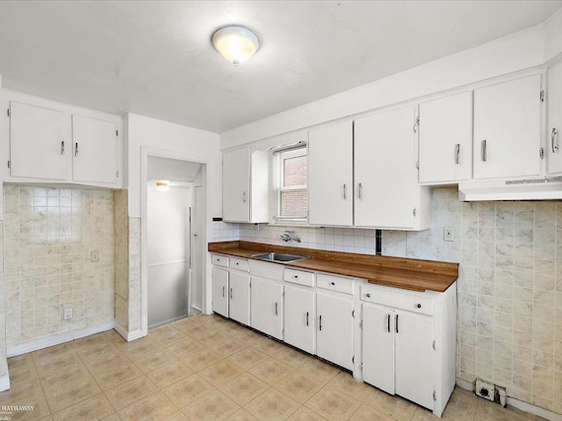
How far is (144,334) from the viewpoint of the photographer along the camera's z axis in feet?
10.5

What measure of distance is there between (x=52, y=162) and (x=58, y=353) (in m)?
1.96

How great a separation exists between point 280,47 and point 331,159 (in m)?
1.18

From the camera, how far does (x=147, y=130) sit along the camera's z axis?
330cm

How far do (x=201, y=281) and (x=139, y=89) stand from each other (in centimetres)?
267

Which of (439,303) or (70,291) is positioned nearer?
(439,303)

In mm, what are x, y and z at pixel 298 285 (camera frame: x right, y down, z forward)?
(179, 757, 2792)

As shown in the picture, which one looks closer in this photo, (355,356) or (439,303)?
(439,303)

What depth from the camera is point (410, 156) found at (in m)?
2.26

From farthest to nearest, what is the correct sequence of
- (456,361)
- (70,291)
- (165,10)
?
(70,291) > (456,361) > (165,10)

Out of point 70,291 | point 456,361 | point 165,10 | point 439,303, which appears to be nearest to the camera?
point 165,10

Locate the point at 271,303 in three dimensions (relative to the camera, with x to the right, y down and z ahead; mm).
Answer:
(-109, 1025, 3059)

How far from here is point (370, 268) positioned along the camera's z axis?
2.62 m

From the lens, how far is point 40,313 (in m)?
2.97

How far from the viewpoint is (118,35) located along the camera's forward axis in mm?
1775

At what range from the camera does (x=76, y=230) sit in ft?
10.5

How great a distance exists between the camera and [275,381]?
2371 mm

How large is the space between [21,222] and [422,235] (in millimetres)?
3980

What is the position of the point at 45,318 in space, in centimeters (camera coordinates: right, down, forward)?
(-254, 118, 300)

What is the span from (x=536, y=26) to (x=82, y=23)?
274 cm

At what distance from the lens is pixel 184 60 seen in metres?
2.07

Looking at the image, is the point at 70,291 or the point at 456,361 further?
the point at 70,291

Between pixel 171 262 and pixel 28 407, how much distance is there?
3.22 meters
